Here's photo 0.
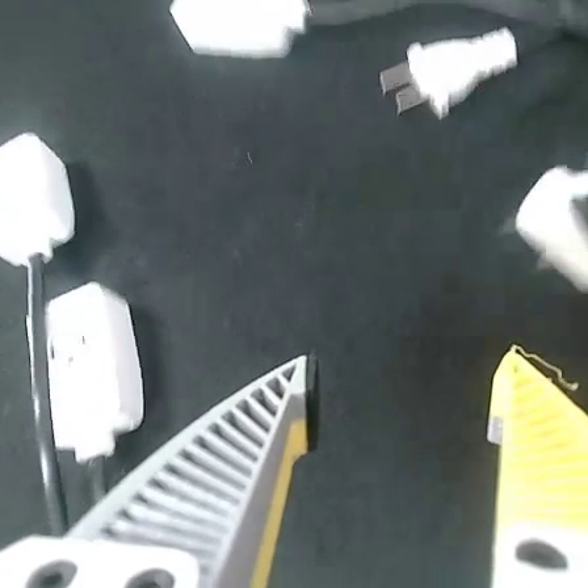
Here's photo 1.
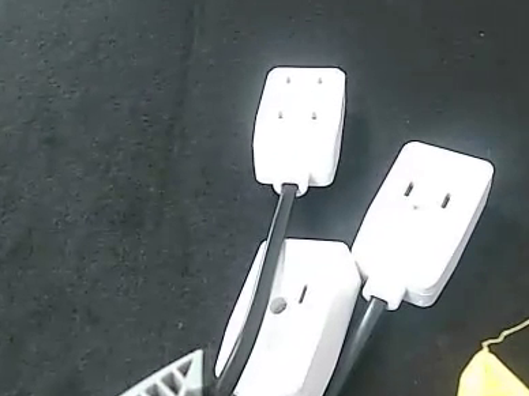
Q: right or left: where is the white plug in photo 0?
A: left
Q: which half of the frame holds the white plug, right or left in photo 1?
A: right
